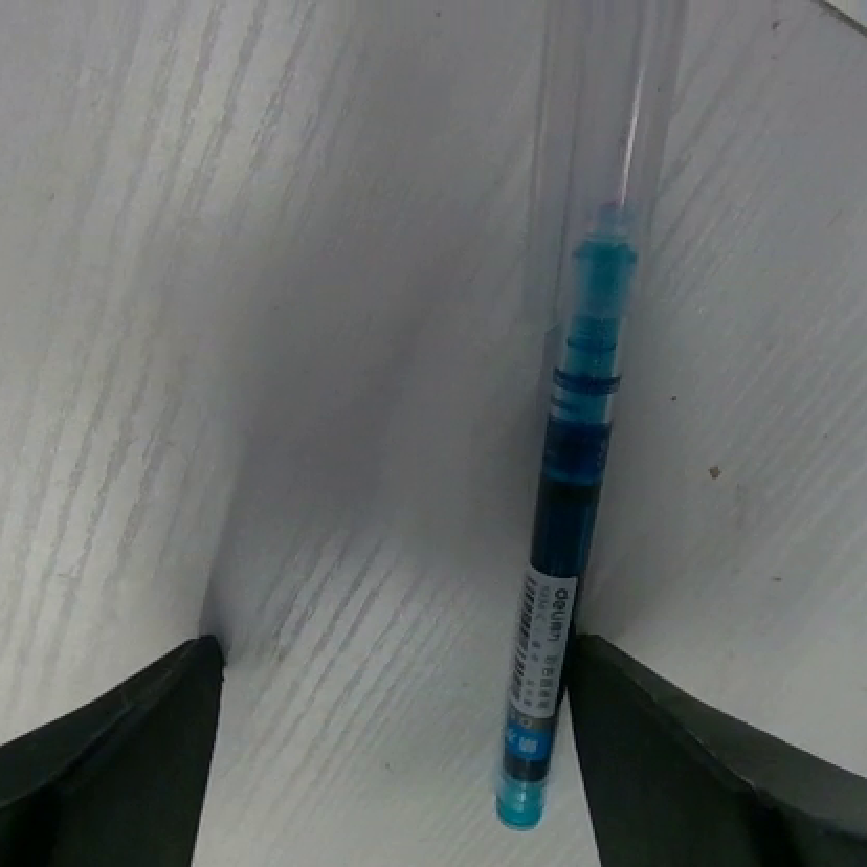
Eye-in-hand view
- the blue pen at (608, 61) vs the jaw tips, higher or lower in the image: Higher
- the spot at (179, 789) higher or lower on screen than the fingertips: Lower
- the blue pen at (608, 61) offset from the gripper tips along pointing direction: 3.3cm
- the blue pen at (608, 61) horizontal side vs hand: Right
